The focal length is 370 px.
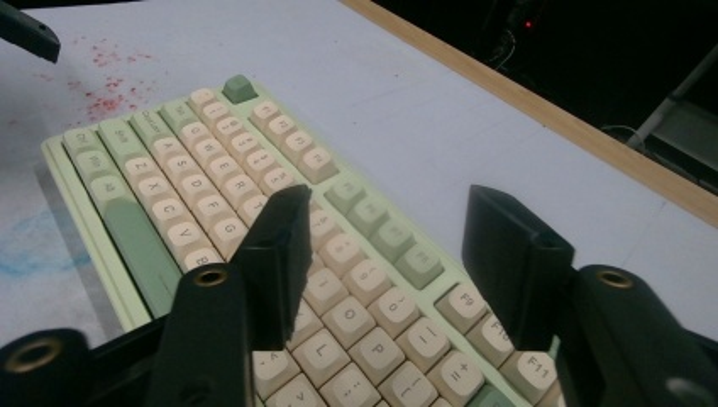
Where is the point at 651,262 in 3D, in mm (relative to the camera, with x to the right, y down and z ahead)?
(208, 42, 260)

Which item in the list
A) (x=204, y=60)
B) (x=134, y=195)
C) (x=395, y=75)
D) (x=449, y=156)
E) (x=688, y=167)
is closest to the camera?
(x=134, y=195)

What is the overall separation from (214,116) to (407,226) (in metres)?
0.143

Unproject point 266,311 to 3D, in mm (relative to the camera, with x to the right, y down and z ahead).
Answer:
(-18, 22, 74)

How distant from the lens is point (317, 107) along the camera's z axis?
0.324 metres

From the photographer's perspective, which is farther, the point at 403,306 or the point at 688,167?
the point at 688,167

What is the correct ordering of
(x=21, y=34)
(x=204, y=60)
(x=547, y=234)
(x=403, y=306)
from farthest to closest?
(x=204, y=60) → (x=21, y=34) → (x=403, y=306) → (x=547, y=234)

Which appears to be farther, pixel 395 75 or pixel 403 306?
pixel 395 75

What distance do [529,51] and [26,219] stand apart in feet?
6.219

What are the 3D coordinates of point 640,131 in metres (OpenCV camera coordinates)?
(1.030, -0.262, 1.330)

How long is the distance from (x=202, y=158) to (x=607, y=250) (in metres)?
0.279

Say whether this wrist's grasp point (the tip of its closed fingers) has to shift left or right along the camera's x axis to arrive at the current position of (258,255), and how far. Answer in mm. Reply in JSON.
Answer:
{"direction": "left", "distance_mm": 28}

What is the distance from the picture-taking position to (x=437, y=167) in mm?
294

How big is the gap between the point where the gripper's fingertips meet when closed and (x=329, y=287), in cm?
6.8

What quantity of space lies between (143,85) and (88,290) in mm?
191

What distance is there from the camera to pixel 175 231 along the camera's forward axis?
0.584 feet

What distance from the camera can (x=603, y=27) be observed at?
139.3 cm

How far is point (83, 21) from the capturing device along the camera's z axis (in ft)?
1.169

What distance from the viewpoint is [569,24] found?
4.925 ft

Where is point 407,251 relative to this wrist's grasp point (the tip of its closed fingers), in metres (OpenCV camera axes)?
(0.016, 0.018, 0.071)

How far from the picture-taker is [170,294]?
157mm

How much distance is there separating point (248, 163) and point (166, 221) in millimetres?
55

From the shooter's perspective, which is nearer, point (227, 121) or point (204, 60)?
point (227, 121)

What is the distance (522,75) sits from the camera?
172.7 centimetres

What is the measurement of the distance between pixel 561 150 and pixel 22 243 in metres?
0.400

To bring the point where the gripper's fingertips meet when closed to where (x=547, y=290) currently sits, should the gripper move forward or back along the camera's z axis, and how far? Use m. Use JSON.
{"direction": "back", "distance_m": 0.038}

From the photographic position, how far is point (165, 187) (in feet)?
0.642
